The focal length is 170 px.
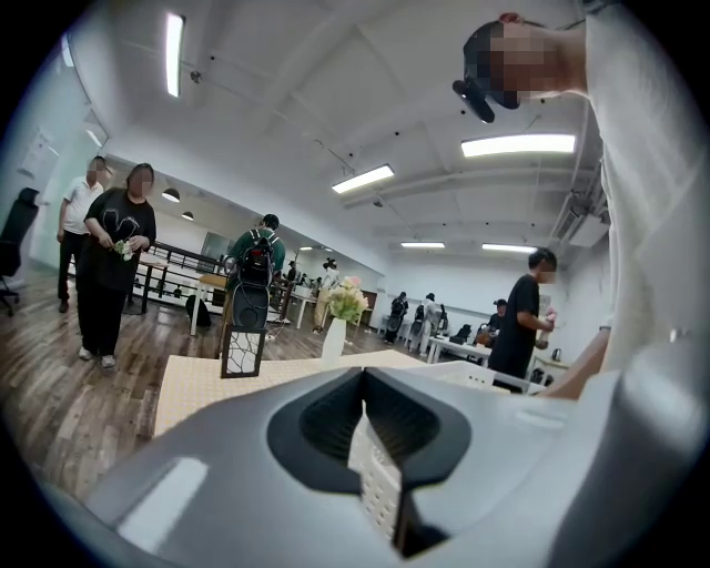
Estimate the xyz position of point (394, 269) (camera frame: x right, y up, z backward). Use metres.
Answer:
(1.284, 0.521, -5.750)

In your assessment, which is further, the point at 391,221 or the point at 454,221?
the point at 391,221

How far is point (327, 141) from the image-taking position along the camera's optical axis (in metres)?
2.568

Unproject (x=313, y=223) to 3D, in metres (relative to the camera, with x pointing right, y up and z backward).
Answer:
(-1.093, 1.497, -3.935)

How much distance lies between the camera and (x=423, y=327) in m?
3.958

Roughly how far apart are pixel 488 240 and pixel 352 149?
3.966 m

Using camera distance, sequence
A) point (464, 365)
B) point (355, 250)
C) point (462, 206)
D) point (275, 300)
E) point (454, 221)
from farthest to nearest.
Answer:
point (355, 250) > point (275, 300) > point (454, 221) > point (462, 206) > point (464, 365)

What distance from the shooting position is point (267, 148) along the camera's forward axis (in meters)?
2.721

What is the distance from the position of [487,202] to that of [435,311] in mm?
2718

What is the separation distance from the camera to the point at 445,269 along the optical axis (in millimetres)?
4799

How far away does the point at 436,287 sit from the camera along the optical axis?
15.963 ft

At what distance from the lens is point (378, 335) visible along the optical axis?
4.972 meters

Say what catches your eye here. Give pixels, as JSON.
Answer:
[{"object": "table", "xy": [212, 382]}]

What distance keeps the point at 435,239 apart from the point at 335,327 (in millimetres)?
4727

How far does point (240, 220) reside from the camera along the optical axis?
361.2 centimetres

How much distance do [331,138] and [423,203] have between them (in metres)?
2.361

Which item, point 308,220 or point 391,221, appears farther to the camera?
point 391,221

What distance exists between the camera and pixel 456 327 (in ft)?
14.583
